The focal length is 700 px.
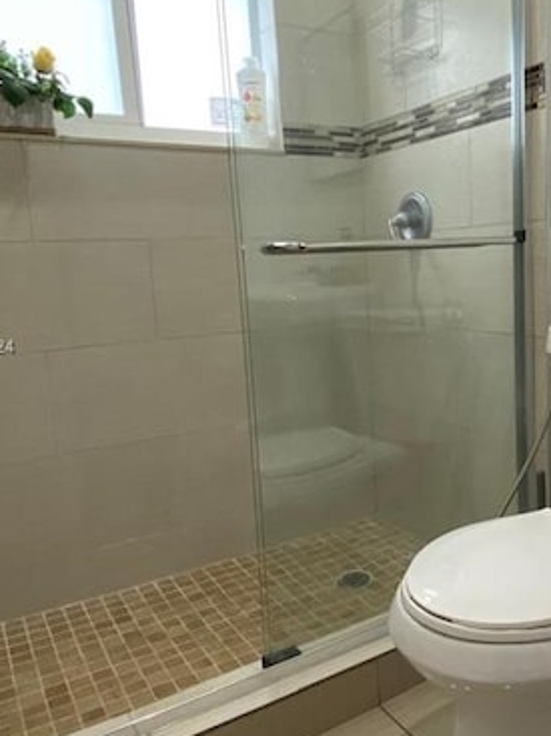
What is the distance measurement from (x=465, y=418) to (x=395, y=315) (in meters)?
0.34

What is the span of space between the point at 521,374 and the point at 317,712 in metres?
0.91

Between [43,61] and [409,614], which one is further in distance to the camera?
[43,61]

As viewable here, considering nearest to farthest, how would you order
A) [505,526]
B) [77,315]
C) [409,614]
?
[409,614] → [505,526] → [77,315]

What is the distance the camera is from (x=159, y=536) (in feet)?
7.12

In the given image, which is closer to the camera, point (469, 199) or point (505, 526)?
point (505, 526)

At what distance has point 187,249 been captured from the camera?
6.97ft

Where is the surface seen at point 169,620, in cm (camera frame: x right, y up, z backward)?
(-25, -65, -192)

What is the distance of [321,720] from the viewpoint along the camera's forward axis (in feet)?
4.73

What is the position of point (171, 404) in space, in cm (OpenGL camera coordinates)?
(-28, -10, -215)

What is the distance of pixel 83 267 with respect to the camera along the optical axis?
6.63 feet

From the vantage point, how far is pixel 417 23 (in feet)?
5.83

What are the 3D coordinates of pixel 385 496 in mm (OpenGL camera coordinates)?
(318, -350, -1924)

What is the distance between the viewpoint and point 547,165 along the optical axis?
1549 mm

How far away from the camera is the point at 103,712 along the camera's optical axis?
1520 millimetres

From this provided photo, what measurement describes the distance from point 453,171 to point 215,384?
949 mm

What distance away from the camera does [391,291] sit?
1875mm

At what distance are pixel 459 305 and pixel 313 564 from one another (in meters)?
0.76

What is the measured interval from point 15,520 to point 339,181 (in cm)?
123

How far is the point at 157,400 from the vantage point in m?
2.14

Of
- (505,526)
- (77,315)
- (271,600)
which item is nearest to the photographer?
(505,526)

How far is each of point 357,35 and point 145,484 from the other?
1.37 meters

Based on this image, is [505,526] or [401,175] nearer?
[505,526]
